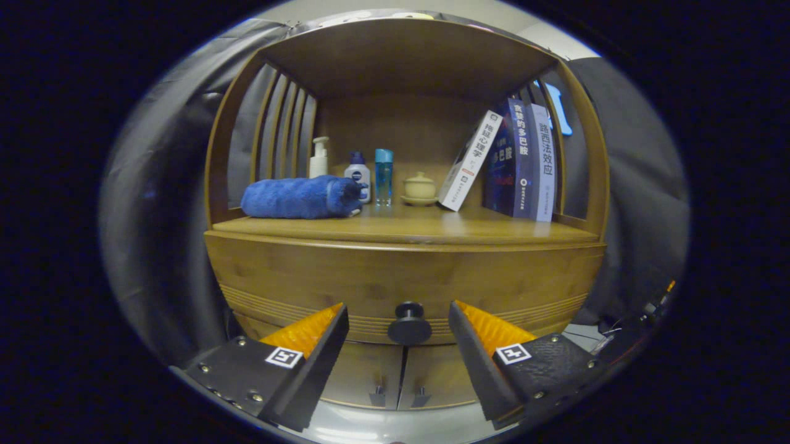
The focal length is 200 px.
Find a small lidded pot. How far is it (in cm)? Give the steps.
Position in the image: (419, 187)
Edges: (404, 189), (436, 189)
Size in pixels = 436 - 404 = 32 px
Physical size ≈ 6.5 cm
Distance from the camera = focal length · physical size / size in pixels = 200 · 6.5 / 32 = 40.6 cm
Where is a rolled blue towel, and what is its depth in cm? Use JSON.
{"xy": [300, 197], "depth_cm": 23.0}
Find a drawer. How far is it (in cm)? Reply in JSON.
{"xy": [345, 280], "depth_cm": 17.6}
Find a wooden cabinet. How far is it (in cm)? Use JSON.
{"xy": [407, 271], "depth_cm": 17.3}
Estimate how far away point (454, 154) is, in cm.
48.0
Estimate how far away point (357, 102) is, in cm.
44.6
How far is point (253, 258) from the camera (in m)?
0.175
